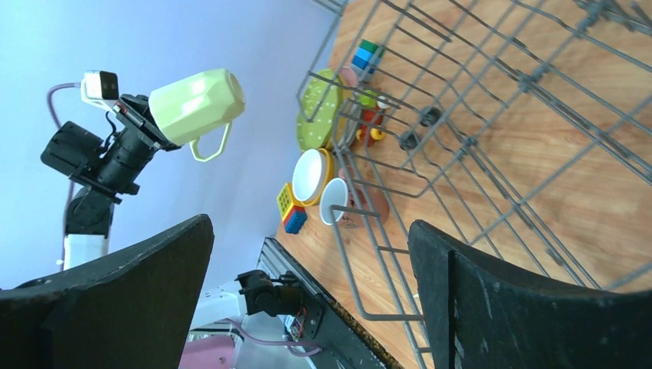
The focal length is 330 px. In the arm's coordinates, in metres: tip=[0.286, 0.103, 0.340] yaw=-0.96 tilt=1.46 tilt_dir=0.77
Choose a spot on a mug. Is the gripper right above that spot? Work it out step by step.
Mug: pixel (197, 104)
Going straight down, the gripper lands at: (597, 293)
Offset right in the picture ~ -0.246 m
Offset up in the picture ~ 0.241 m
Picture right, in the arm's axes = (cos(yaw), sin(yaw)) = (cos(-0.96), sin(-0.96)) = (0.574, -0.819)
Picture up, in the arm's axes = (-sin(yaw), cos(yaw)) = (0.819, 0.574)
Move = offset right * picture right + offset up * picture up = -0.246 * (0.574, -0.819) + 0.241 * (0.819, 0.574) = (0.056, 0.340) m
New position = tip + move = (0.286, 0.103) + (0.056, 0.340) = (0.342, 0.443) m
Length of the move = sqrt(0.056**2 + 0.340**2) = 0.345 m
Lined up (within 0.02 m)? 0.345 >= 0.02, so no
